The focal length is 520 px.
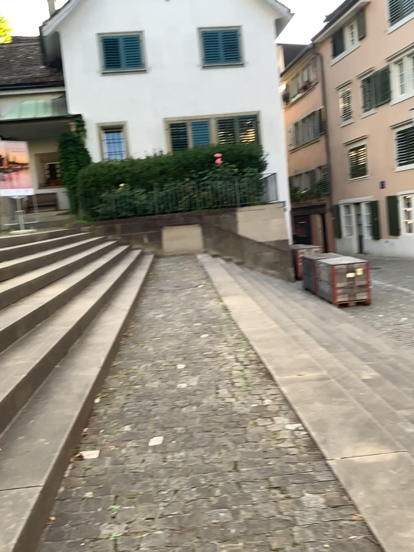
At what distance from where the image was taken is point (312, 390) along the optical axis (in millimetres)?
3146

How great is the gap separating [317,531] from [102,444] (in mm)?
1187

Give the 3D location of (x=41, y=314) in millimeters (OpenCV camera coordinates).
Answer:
(-1397, 329, 4425)

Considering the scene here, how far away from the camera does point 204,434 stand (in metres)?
2.65

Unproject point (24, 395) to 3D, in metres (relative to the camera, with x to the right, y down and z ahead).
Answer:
(-0.98, 0.64, 2.82)

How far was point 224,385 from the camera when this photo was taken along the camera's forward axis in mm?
3353

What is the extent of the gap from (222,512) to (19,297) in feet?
10.8

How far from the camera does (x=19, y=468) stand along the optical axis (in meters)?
2.14

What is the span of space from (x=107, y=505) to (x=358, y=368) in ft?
7.67

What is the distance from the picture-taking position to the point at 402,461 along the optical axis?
7.36 feet

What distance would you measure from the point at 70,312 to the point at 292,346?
2.04m

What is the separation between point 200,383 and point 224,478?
124 centimetres

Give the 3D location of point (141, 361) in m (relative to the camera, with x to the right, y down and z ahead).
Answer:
(-0.50, 0.65, 4.03)

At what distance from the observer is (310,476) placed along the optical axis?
2174mm

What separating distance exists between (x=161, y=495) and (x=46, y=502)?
45 cm

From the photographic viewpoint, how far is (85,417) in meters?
2.75

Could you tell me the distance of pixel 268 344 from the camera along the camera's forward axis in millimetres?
4233

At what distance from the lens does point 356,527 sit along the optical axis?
1.81 m
